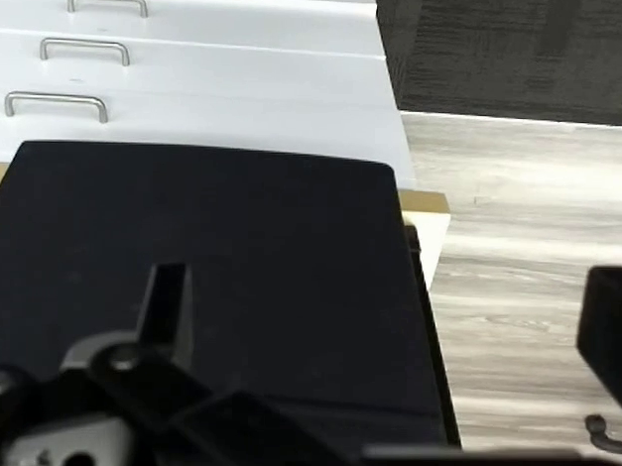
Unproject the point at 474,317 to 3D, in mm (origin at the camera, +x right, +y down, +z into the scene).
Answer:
(476, 249, 2192)

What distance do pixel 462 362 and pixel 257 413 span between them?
7.571 ft

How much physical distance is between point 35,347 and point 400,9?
129.3 centimetres

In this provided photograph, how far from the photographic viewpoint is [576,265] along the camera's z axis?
206.8cm

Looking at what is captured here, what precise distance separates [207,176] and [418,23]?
1.102m

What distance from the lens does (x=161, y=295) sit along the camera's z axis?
0.138m

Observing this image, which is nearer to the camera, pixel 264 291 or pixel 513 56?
pixel 264 291

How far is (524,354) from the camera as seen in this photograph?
91.01 inches

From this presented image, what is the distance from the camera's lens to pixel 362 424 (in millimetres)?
419

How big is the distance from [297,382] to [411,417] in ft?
0.225

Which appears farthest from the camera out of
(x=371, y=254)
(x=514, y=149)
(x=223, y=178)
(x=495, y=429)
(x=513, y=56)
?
(x=495, y=429)

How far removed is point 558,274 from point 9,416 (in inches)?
83.21

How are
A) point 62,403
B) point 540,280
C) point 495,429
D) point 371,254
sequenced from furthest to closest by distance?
point 495,429 > point 540,280 > point 371,254 > point 62,403

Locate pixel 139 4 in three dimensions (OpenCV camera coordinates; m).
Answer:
(-0.251, -0.334, 1.037)

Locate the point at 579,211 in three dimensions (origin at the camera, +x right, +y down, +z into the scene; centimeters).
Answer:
(68.7, -5.6, 193.8)

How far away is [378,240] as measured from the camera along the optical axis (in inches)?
21.80

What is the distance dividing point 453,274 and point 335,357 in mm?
1651

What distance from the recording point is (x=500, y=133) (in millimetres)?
1768

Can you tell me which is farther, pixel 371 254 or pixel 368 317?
pixel 371 254

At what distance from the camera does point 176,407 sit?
0.100 metres

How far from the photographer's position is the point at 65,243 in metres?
0.505

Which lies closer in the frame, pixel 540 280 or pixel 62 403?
pixel 62 403

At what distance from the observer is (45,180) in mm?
563
